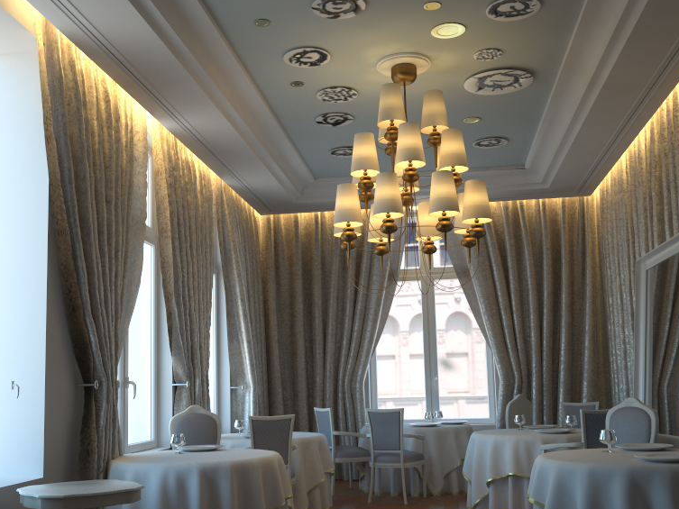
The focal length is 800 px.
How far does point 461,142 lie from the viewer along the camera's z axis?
7016 millimetres

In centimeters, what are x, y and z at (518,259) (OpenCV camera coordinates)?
(267, 7, 1200)

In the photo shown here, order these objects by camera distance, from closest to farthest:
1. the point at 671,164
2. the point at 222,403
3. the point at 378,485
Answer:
the point at 671,164, the point at 378,485, the point at 222,403

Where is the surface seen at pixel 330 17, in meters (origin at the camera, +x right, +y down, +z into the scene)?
(-0.07, -1.89, 6.45)

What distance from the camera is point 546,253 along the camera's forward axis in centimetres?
1181

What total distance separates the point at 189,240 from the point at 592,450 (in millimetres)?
4814

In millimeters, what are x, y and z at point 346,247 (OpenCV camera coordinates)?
(65, -65, 7351)

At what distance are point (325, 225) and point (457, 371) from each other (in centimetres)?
736

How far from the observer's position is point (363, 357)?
1177cm

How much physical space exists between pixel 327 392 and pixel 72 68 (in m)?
6.75

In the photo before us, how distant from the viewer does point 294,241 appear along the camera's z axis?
12354 mm

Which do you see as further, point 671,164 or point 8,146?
point 671,164

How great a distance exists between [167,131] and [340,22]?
280 cm

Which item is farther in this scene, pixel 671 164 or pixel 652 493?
pixel 671 164

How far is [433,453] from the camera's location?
9977 millimetres

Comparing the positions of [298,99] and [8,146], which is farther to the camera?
[298,99]

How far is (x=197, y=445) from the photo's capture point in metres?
7.24

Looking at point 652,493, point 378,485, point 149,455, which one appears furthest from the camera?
point 378,485

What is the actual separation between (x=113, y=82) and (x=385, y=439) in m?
5.06

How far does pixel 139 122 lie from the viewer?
793cm

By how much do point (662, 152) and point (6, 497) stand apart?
6.90 metres

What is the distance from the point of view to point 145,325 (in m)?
8.77

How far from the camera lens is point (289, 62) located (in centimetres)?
729
